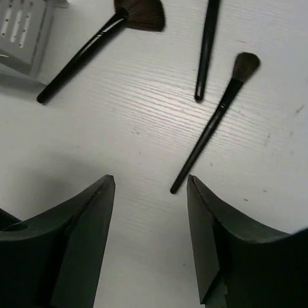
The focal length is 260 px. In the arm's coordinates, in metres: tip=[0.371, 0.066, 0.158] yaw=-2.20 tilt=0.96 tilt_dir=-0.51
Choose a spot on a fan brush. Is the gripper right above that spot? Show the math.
Fan brush: at (102, 35)
Going straight down, the gripper lands at: (177, 176)
Error right in the picture ≈ -0.087 m
Error up in the picture ≈ 0.163 m
Picture right, in the arm's axes = (cos(yaw), sin(yaw)) = (cos(-2.20), sin(-2.20)) = (-0.589, -0.808)
Picture up, in the arm's axes = (-sin(yaw), cos(yaw)) = (0.808, -0.589)
Move = error right × picture right + error up × picture up = -0.087 × (-0.589, -0.808) + 0.163 × (0.808, -0.589) = (0.183, -0.026) m
Target = tip + move = (0.371, 0.066) + (0.183, -0.026) = (0.554, 0.040) m
Length of the move = √(0.183² + (-0.026)²) = 0.185 m
Lined up (within 0.02 m)? 0.185 ≥ 0.02, so no
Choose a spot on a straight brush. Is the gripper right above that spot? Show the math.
Straight brush: at (207, 43)
Going straight down, the gripper lands at: (177, 176)
Error right in the picture ≈ 0.034 m
Error up in the picture ≈ 0.146 m
Picture right, in the arm's axes = (cos(yaw), sin(yaw)) = (cos(-2.20), sin(-2.20)) = (-0.589, -0.808)
Picture up, in the arm's axes = (-sin(yaw), cos(yaw)) = (0.808, -0.589)
Move = error right × picture right + error up × picture up = 0.034 × (-0.589, -0.808) + 0.146 × (0.808, -0.589) = (0.098, -0.113) m
Target = tip + move = (0.371, 0.066) + (0.098, -0.113) = (0.469, -0.047) m
Length of the move = √(0.098² + (-0.113)²) = 0.150 m
Lined up (within 0.02 m)? 0.150 ≥ 0.02, so no
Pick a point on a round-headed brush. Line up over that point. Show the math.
Round-headed brush: at (214, 129)
Going straight down, the gripper lands at: (177, 176)
Error right in the picture ≈ 0.040 m
Error up in the picture ≈ 0.052 m
Picture right, in the arm's axes = (cos(yaw), sin(yaw)) = (cos(-2.20), sin(-2.20)) = (-0.589, -0.808)
Picture up, in the arm's axes = (-sin(yaw), cos(yaw)) = (0.808, -0.589)
Move = error right × picture right + error up × picture up = 0.040 × (-0.589, -0.808) + 0.052 × (0.808, -0.589) = (0.018, -0.063) m
Target = tip + move = (0.371, 0.066) + (0.018, -0.063) = (0.389, 0.003) m
Length of the move = √(0.018² + (-0.063)²) = 0.066 m
Already lined up (within 0.02 m)? 0.066 ≥ 0.02, so no
